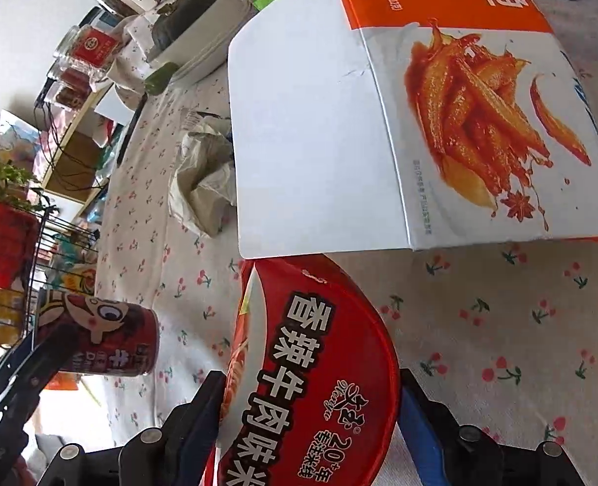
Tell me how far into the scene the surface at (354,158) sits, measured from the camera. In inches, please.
The depth of the surface at (354,158) is 3.2 in.
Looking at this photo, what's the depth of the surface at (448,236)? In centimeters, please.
From the lens, the surface at (448,236) is about 7.2 cm away.
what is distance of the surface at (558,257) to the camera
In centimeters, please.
The surface at (558,257) sits 9.7 cm from the camera.
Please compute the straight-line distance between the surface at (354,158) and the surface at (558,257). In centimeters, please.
The actual distance between the surface at (354,158) and the surface at (558,257) is close to 10.2 cm.
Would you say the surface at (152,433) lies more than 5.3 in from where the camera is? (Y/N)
N
